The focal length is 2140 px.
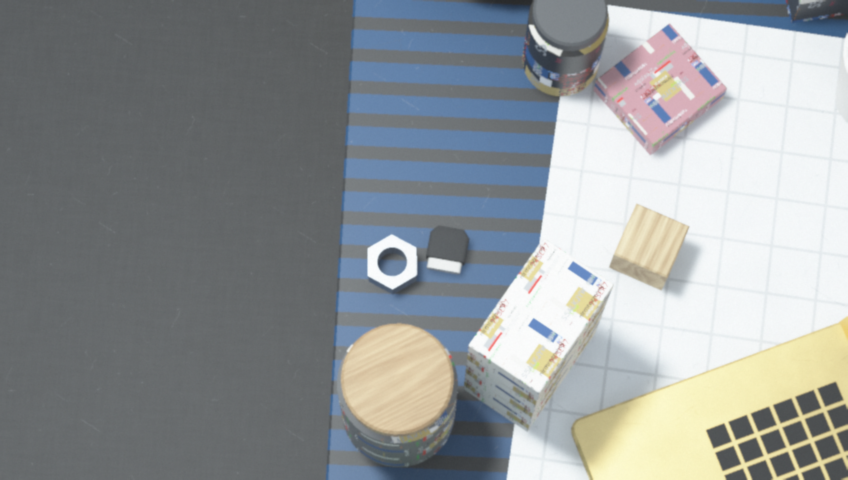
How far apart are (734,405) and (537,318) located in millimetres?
228

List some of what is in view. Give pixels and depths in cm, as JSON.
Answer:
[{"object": "cube", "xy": [649, 246], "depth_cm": 168.0}, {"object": "plug", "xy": [447, 249], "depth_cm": 171.4}]

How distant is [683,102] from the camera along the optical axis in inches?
68.06

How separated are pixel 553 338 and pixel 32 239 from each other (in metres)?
0.98

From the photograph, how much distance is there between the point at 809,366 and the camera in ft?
5.55

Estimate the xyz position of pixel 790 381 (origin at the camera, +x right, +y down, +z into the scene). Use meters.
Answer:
(0.289, 0.112, 1.688)

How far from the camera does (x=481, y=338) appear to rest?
1.54 m

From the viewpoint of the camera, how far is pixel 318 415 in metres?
2.31

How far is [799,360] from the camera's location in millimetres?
1692

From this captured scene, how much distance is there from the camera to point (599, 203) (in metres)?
1.74

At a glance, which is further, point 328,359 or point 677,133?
point 328,359

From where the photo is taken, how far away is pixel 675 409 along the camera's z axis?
66.20 inches

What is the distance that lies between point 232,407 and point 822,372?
814mm

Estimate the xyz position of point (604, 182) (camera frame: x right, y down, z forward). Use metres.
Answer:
(0.147, -0.047, 1.741)

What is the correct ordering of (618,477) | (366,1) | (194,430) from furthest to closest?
(194,430) → (366,1) → (618,477)

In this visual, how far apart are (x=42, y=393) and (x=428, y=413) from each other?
870 mm

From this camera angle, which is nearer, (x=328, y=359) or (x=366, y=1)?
(x=366, y=1)

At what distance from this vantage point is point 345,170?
174.4 cm
